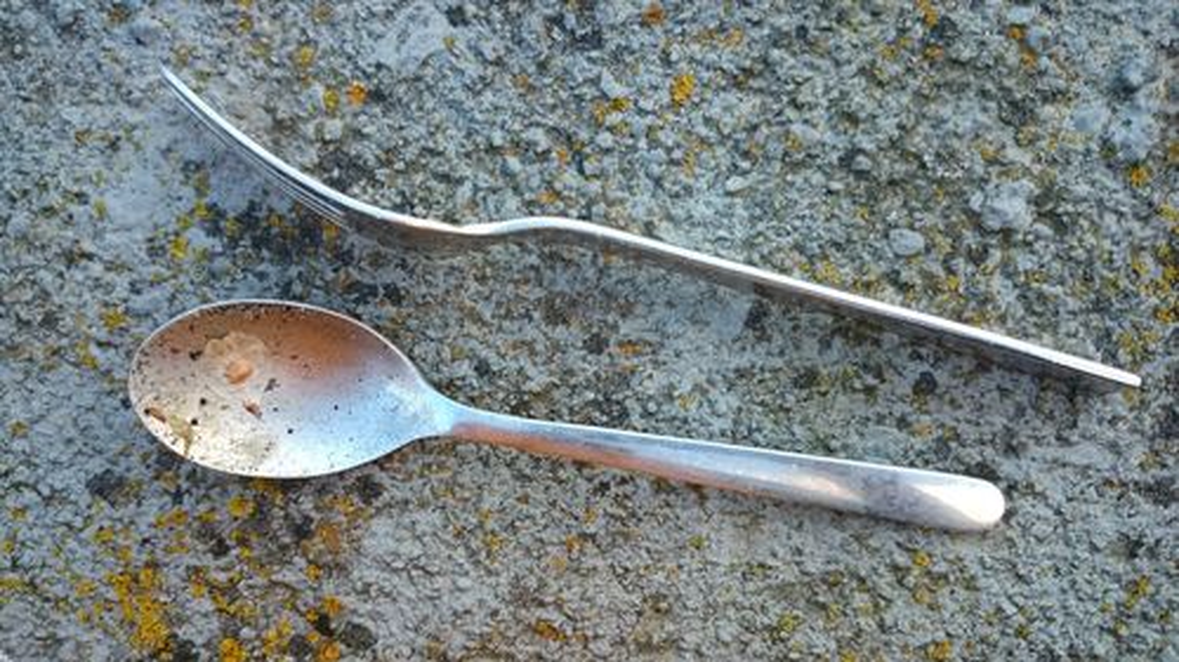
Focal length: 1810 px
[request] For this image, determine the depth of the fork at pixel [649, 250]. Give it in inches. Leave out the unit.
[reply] 14
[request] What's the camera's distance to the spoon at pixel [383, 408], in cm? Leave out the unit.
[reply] 36
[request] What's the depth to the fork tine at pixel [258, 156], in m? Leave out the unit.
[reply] 0.35
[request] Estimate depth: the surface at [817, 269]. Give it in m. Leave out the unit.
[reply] 0.36
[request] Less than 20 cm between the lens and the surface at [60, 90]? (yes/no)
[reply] no
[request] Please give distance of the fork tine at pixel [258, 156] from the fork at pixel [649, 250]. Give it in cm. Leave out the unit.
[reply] 8
